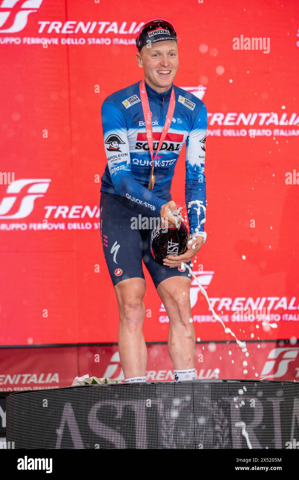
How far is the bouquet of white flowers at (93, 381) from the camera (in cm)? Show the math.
Opposite edges: (72, 383), (122, 380)
Real size ≈ 24.0 cm
Size in pixels = √((122 - 72)² + (383 - 380)²) = 50 px
Focal length ≈ 1100 px
Depth = focal length · real size / size in pixels = 1100 · 24.0 / 50 = 528.0 cm
